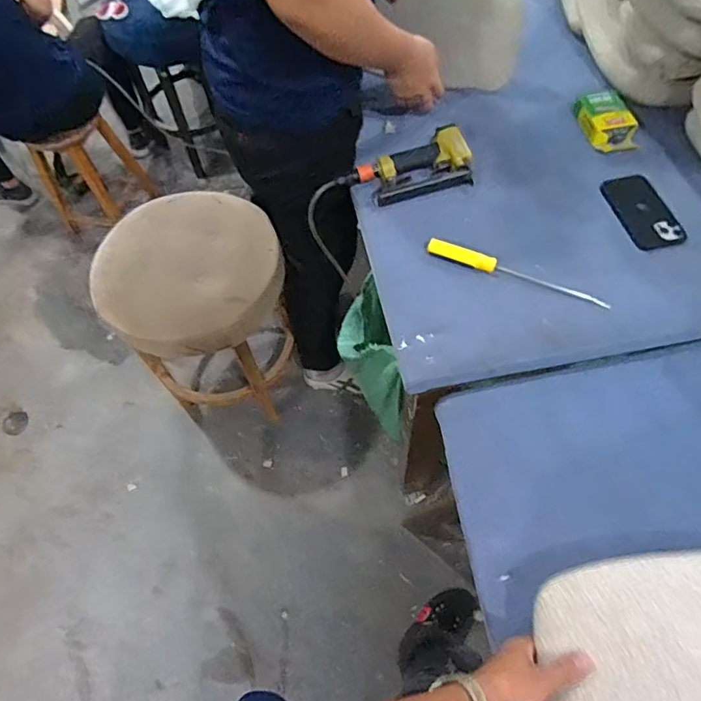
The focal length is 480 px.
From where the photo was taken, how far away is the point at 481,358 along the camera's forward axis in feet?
2.511

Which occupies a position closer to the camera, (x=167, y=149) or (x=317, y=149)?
(x=317, y=149)

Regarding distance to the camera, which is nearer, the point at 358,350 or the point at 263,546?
the point at 358,350

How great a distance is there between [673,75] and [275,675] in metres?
1.581

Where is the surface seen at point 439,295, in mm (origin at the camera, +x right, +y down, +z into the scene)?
(142, -87, 802)

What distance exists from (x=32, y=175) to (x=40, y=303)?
66.0cm

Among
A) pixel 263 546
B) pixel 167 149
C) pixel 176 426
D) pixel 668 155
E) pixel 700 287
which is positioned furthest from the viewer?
pixel 167 149

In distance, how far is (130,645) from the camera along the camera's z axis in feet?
4.102

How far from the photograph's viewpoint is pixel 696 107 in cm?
88.0

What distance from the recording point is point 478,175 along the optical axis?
0.998 metres

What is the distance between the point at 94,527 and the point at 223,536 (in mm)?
394

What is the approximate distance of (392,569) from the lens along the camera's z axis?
51.45 inches

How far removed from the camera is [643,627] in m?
0.507

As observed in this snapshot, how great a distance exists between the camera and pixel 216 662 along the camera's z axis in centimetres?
121.8

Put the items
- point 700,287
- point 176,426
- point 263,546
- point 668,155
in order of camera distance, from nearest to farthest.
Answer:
point 700,287, point 668,155, point 263,546, point 176,426

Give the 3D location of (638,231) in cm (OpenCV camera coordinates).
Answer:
(49.2, -20.0, 86.2)

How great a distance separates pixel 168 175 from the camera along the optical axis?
7.422 feet

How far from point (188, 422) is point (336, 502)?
0.553m

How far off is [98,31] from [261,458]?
1.663 metres

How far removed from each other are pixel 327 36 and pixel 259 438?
3.656 feet

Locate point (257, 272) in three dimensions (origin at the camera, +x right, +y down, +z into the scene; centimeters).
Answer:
(-21.8, -17.6, 113.0)

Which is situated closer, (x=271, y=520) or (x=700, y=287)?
(x=700, y=287)

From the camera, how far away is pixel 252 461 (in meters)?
1.496
